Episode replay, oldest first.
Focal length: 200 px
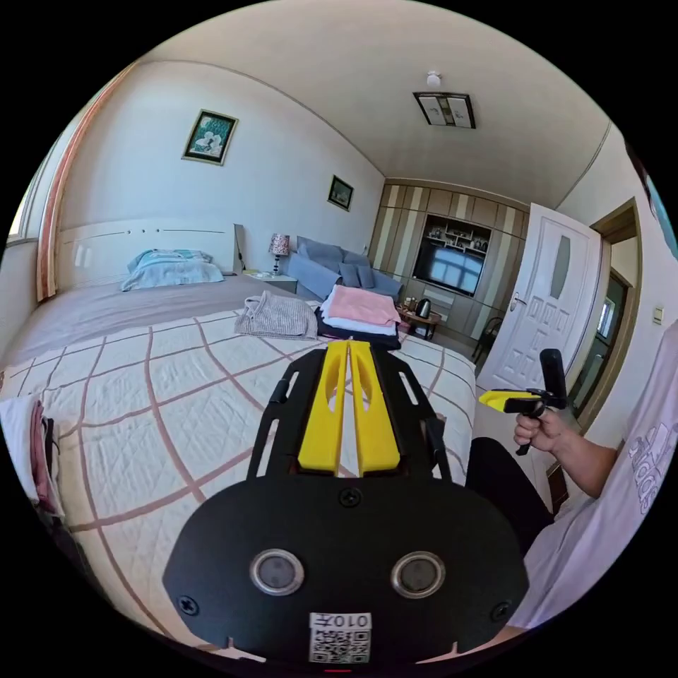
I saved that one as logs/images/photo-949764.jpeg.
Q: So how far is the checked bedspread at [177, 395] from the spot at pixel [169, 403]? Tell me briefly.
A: About 0.03 metres.
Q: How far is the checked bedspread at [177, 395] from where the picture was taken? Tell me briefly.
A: It's 0.33 metres away.
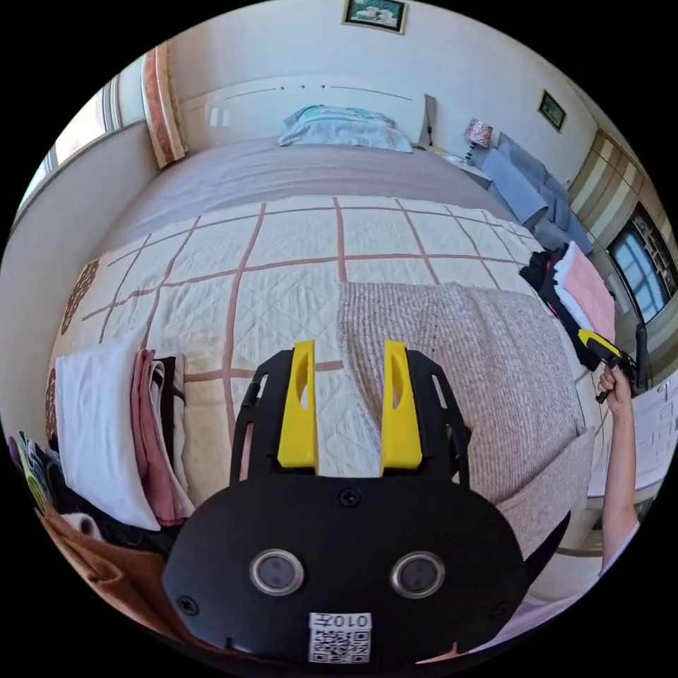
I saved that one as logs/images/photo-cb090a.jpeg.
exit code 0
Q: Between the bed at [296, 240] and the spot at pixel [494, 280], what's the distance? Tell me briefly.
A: That's roughly 0.49 metres.
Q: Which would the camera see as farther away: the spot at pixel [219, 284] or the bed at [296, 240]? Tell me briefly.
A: the bed at [296, 240]
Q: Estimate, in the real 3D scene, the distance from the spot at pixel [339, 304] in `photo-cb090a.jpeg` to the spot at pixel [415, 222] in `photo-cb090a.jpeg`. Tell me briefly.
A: Around 0.37 metres, point to point.
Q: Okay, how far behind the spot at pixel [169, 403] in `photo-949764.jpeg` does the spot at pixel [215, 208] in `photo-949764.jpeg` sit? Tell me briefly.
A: Roughly 1.26 metres farther from the camera.
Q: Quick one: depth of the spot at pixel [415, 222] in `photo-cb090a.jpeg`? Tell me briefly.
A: It's roughly 0.46 metres from the lens.
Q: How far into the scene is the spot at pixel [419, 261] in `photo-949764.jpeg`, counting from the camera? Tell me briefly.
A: I'd say 3.85 metres.
